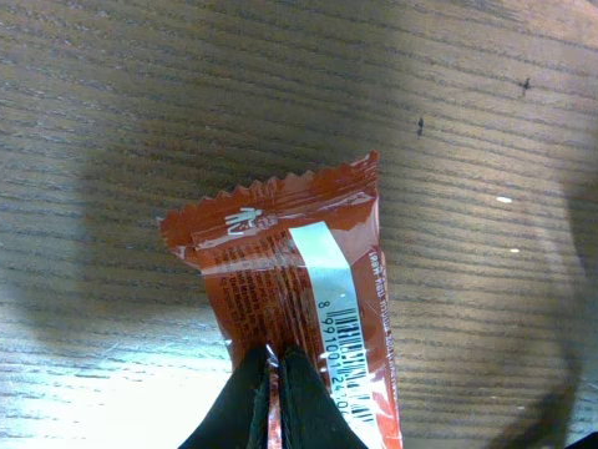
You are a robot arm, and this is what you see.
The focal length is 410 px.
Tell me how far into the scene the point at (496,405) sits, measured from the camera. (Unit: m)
0.146
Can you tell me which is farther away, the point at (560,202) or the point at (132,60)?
point at (560,202)
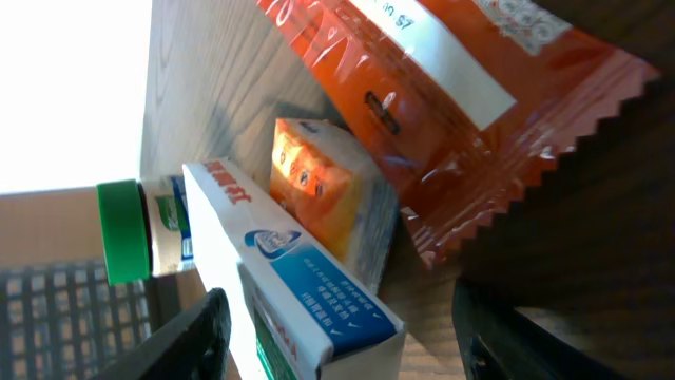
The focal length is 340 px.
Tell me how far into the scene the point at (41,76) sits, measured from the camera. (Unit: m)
0.542
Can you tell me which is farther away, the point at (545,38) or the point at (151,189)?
point at (151,189)
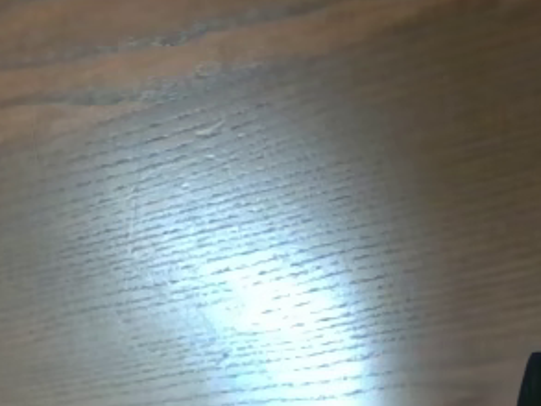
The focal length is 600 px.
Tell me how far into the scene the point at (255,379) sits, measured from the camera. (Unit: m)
0.299
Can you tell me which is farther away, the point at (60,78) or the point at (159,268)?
point at (159,268)
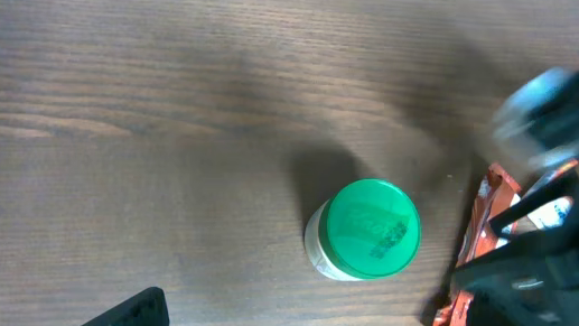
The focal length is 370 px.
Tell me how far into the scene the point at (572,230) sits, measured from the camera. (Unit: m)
0.161
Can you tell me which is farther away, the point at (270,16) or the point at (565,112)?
point at (270,16)
